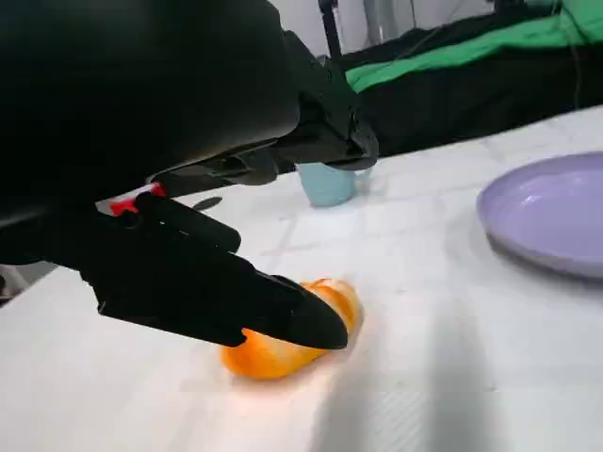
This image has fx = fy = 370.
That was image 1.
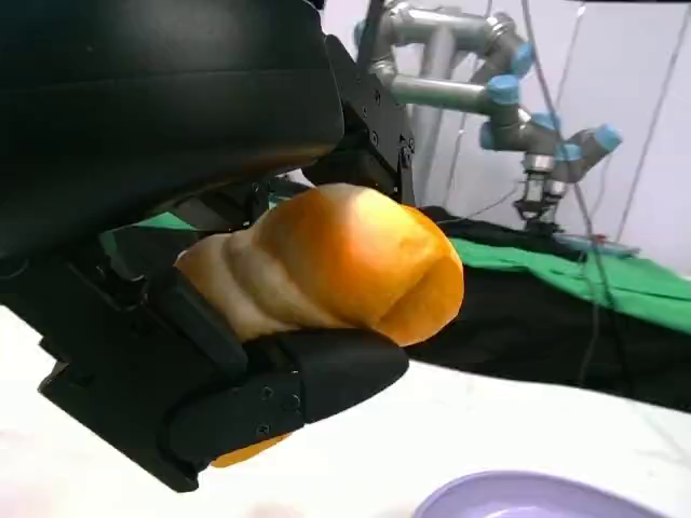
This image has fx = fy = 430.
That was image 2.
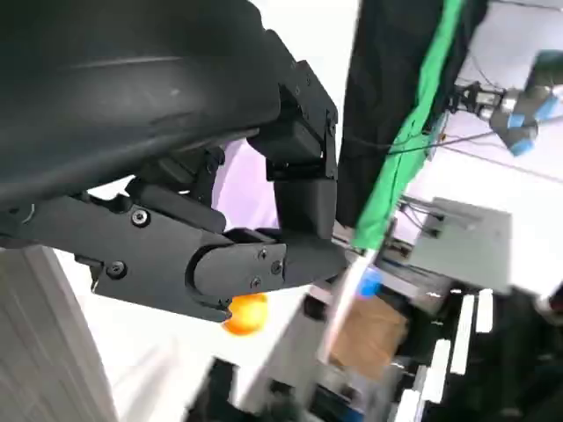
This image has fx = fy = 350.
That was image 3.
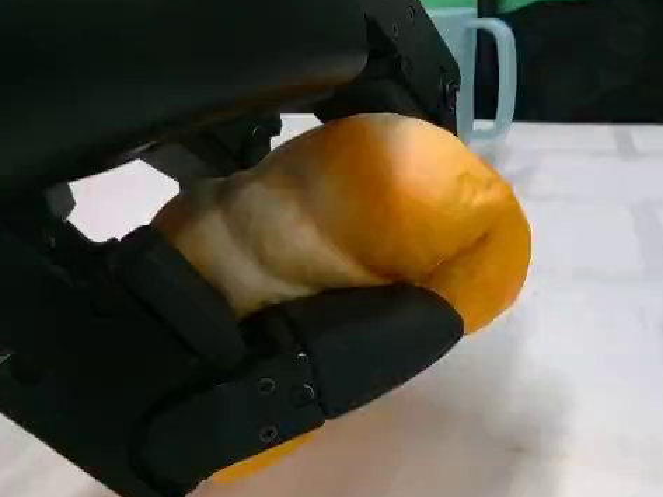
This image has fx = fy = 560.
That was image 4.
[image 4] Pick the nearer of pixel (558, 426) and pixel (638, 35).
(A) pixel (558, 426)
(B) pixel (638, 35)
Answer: A
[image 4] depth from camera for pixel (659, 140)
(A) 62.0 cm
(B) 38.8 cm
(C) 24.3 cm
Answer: B
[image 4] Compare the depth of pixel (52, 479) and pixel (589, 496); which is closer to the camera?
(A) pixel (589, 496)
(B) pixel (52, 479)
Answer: A
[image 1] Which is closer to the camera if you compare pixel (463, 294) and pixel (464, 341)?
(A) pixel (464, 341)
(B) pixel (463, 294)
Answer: A
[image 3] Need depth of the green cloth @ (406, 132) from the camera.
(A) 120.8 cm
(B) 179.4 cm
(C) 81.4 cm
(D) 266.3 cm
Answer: C
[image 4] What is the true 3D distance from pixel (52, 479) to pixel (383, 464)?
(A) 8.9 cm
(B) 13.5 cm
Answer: A
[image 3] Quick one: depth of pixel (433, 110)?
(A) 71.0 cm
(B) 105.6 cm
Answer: B
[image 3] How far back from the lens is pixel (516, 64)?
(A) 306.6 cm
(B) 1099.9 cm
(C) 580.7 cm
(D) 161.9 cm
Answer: D
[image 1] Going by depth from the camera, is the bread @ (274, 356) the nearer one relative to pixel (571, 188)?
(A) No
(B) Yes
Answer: B
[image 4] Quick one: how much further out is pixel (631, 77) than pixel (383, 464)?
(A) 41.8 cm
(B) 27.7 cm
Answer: A
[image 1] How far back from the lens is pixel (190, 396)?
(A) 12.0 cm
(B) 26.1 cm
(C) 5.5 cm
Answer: B
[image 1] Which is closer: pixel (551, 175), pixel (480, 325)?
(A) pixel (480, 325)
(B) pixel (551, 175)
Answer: A
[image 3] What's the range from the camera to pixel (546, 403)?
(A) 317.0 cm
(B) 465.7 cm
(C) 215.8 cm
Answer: A
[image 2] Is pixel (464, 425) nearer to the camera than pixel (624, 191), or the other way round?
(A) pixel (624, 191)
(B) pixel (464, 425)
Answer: B
